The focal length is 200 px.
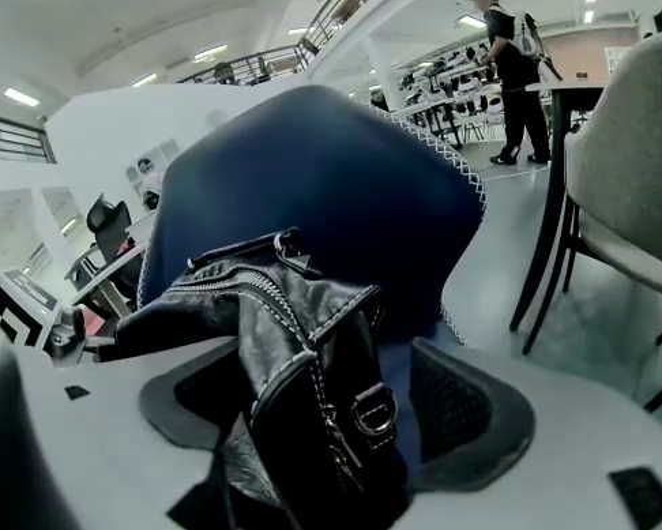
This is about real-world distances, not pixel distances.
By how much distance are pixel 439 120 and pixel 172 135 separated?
4066mm

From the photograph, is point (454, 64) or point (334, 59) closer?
point (454, 64)

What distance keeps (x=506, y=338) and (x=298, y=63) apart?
5735 mm

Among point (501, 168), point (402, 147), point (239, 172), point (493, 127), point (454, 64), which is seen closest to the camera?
point (402, 147)

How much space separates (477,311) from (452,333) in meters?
0.62

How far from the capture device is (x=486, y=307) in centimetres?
74.0

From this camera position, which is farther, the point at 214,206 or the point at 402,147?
the point at 214,206

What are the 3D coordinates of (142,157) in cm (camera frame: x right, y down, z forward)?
(-270.5, -144.9, 203.9)

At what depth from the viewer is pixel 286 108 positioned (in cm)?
19.6

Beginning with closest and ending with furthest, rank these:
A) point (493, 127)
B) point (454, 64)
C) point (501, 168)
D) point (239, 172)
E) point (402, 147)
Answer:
point (402, 147) → point (239, 172) → point (501, 168) → point (454, 64) → point (493, 127)

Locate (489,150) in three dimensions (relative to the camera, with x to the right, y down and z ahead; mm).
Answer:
(2162, -1472, 2106)

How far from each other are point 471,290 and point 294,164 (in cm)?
96.1

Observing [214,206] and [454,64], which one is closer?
[214,206]

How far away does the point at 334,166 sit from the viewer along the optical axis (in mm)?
200

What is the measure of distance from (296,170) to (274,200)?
0.136ft

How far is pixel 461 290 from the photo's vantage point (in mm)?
874

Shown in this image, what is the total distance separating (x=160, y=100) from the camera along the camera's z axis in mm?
1920

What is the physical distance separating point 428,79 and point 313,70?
264.4 centimetres

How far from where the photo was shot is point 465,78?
201.3cm

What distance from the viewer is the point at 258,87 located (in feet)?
9.13

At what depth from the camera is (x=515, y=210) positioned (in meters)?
1.08

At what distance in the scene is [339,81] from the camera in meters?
3.57

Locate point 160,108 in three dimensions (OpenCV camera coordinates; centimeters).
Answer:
(-255.9, -224.0, 196.2)
